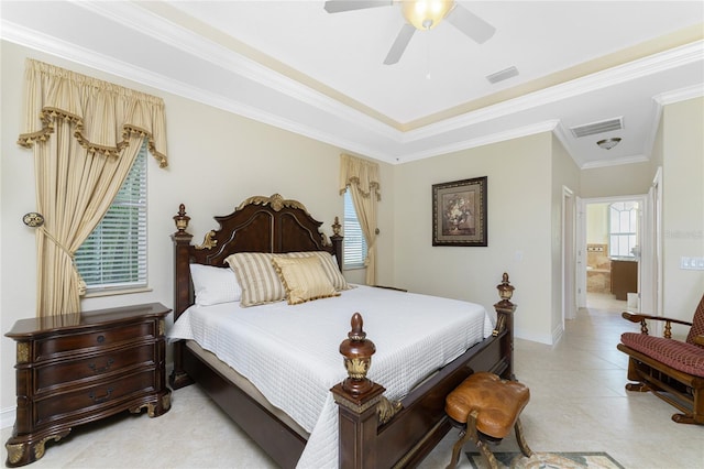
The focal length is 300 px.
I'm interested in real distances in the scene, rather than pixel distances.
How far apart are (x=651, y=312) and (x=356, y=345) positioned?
556 cm

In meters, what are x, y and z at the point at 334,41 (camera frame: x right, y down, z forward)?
(-0.14, -1.64, 2.58)

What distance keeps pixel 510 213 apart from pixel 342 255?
7.61ft

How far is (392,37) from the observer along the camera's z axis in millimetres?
2547

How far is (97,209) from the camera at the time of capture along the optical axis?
2369 mm

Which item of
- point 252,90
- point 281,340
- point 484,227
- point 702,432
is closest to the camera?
point 281,340

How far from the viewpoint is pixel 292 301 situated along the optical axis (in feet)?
8.59

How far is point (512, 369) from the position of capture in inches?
105

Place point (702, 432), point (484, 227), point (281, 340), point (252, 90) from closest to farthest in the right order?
point (281, 340), point (702, 432), point (252, 90), point (484, 227)

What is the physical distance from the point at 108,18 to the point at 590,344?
224 inches

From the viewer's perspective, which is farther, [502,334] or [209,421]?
[502,334]

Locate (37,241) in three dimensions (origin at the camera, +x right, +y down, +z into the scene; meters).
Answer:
(-2.21, 0.05, 2.13)

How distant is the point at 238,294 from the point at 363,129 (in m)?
2.55

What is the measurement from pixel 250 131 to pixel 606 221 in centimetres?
898

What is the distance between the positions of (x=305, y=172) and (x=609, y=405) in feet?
12.3

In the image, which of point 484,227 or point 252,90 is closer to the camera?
point 252,90

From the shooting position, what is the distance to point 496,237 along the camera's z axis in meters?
4.15

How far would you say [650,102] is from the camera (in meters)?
3.13

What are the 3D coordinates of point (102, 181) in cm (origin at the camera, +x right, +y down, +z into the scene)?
(-198, -42, 241)

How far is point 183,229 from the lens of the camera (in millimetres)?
2678

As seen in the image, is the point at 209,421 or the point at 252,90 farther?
the point at 252,90

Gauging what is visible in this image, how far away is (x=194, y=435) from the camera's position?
1996 millimetres

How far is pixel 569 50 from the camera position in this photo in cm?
267
